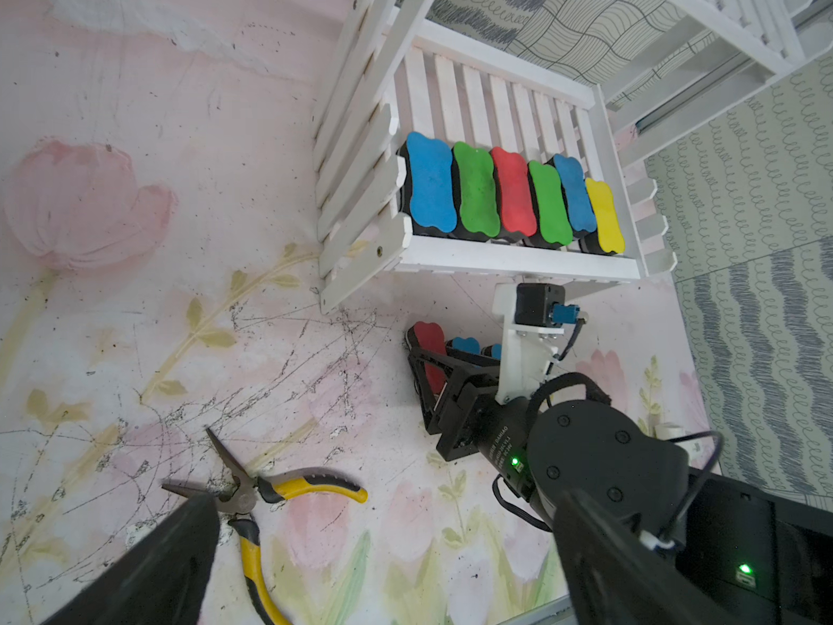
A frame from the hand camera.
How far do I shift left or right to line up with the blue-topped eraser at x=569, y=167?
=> Right: 16.8 centimetres.
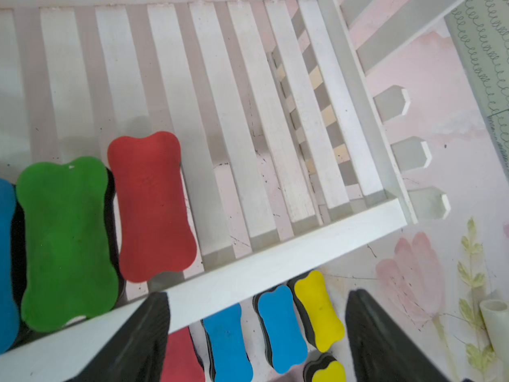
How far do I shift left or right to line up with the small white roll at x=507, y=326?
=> Right: 31.6 centimetres.
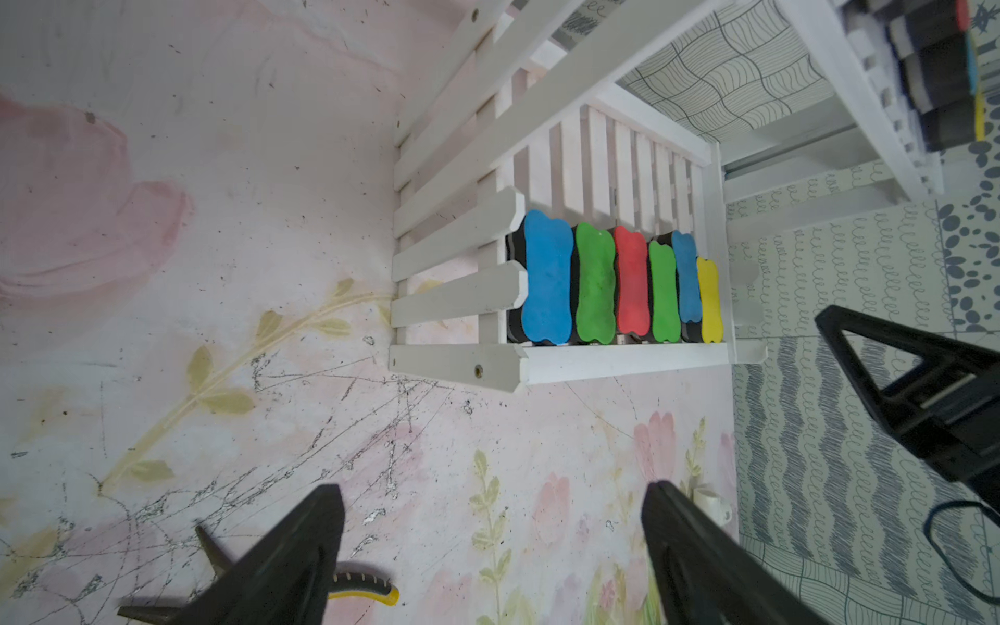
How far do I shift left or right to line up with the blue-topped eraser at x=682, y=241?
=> Right: 15.6 centimetres.
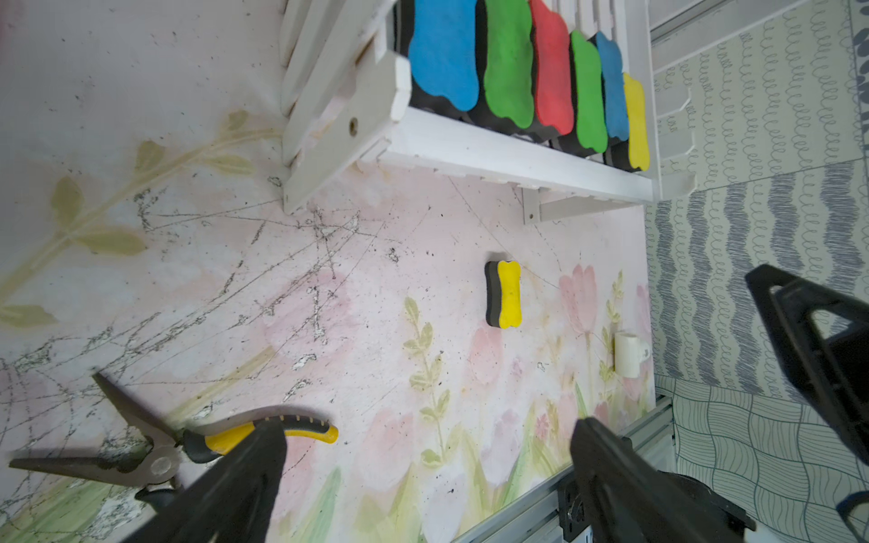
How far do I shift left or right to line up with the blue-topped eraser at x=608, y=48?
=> Right: 13.1 centimetres.
